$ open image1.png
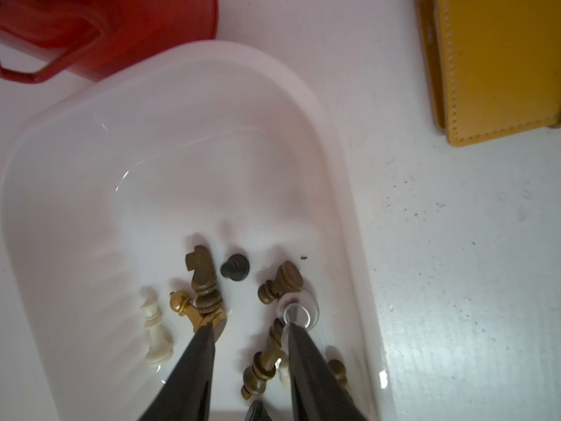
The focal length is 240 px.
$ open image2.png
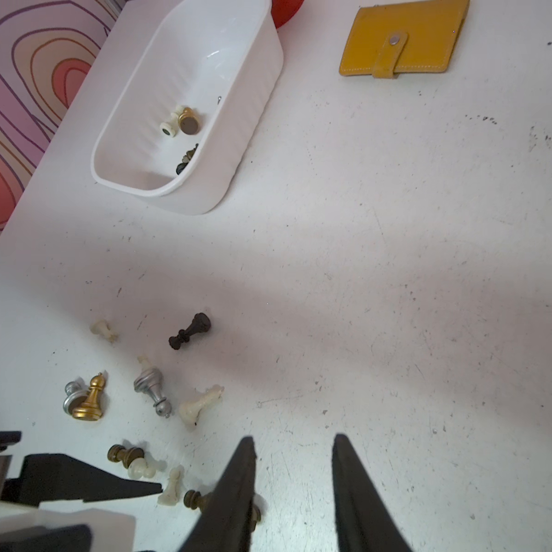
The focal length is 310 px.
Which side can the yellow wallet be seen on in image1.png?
right
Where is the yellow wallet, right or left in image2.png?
right
